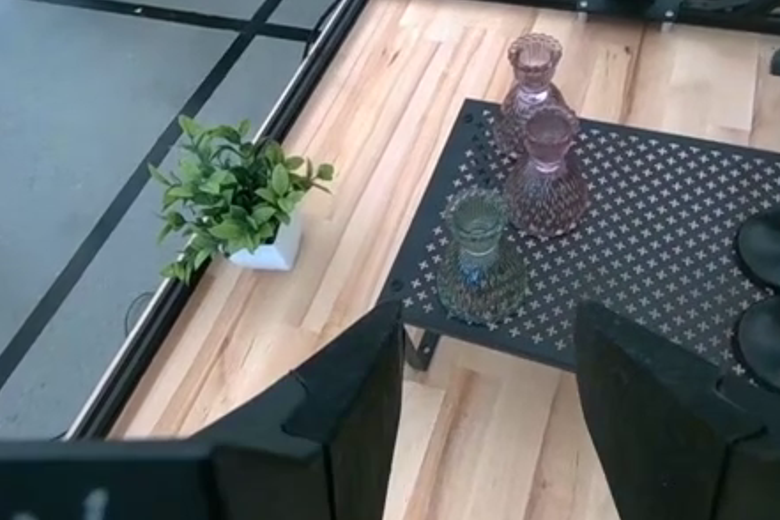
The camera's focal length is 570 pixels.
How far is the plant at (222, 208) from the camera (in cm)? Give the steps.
Real size ≈ 14.4 cm
Endpoints: (184, 281), (258, 142)
Apparent size = √((258 - 184)² + (281 - 142)²) = 157 px
Distance = focal length × real size / apparent size = 570 × 14.4 / 157 = 52.3 cm
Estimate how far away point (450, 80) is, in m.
0.727
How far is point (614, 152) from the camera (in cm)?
47.0
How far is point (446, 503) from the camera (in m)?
0.471
